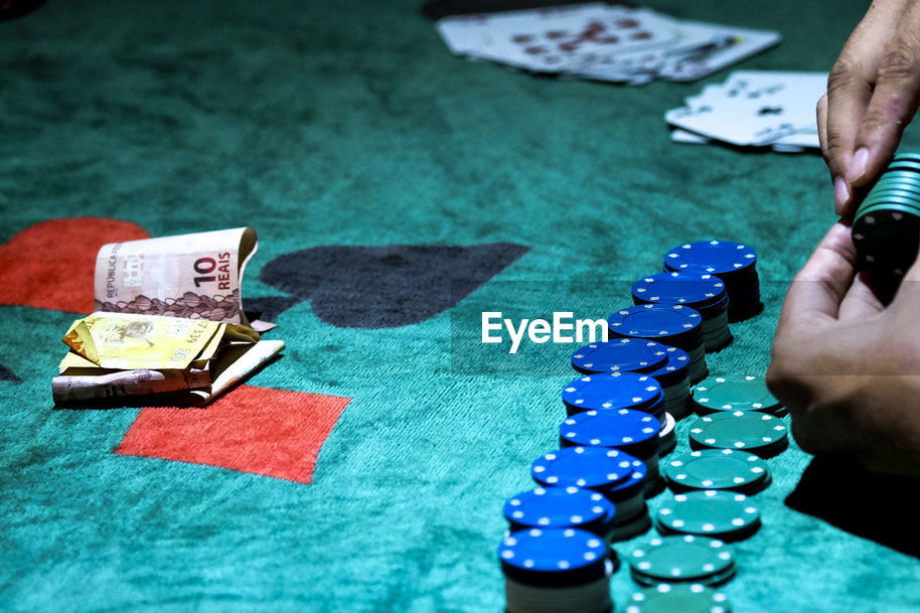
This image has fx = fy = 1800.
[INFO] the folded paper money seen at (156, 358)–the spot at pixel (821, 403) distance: 0.288 m
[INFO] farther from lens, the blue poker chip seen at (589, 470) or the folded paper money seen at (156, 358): The folded paper money
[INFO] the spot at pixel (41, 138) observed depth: 1.067 m
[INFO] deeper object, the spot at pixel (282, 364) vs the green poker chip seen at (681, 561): The spot at pixel (282, 364)
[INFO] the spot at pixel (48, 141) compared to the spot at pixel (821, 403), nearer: The spot at pixel (821, 403)
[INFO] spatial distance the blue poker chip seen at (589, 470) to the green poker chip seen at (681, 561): 0.053 m
